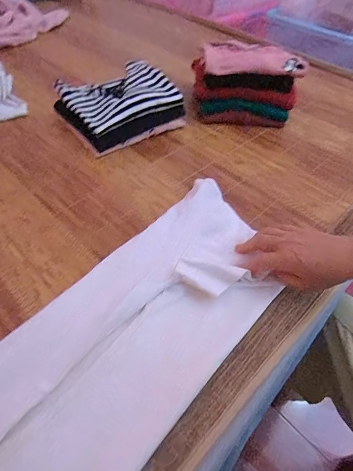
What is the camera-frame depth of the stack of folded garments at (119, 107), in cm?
63.4
